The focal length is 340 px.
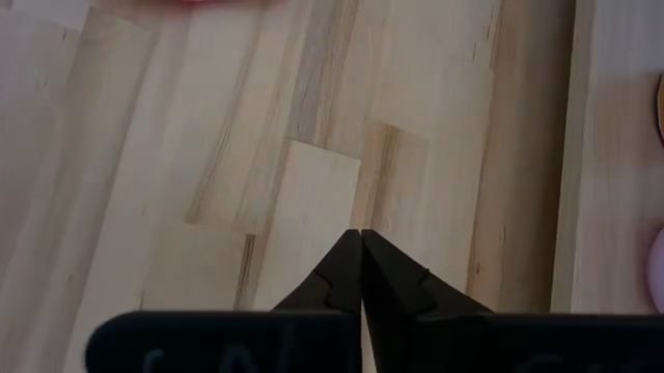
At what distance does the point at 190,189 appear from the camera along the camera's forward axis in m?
0.154

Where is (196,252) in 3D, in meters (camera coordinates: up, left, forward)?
(-0.029, 0.064, 0.155)

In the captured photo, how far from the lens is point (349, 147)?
0.190 metres

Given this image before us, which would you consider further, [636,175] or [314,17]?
[636,175]

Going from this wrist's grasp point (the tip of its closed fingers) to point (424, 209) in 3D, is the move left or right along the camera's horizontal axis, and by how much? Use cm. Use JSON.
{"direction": "right", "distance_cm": 4.7}

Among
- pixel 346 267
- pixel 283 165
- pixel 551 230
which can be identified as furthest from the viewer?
pixel 551 230

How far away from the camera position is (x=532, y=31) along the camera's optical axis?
0.867 ft

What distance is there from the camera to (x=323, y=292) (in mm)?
64

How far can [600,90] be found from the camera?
0.718 ft

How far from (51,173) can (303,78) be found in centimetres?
12.0

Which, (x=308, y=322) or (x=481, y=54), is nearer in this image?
(x=308, y=322)

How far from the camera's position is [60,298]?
0.435 ft

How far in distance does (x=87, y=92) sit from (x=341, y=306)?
0.476ft

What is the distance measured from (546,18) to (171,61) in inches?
11.31

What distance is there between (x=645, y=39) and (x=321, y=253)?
0.286m

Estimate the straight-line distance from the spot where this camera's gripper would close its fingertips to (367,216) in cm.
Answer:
8.5

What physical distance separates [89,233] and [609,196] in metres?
0.294

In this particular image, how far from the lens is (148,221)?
147mm

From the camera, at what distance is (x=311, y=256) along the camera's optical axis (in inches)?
7.03

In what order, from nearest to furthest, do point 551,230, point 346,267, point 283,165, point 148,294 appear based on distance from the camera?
point 346,267
point 148,294
point 283,165
point 551,230

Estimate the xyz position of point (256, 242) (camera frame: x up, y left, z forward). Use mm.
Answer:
(-26, 38, 166)

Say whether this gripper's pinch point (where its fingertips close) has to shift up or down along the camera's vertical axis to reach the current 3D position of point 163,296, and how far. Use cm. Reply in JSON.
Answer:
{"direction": "down", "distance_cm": 2.9}

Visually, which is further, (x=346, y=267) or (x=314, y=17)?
(x=314, y=17)

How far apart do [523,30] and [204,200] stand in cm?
26.6

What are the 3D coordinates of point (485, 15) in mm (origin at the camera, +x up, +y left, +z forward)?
(127, -110, 242)

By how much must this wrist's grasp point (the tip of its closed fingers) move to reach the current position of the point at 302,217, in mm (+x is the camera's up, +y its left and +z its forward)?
(5, 27, 67)

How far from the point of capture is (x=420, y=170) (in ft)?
0.693
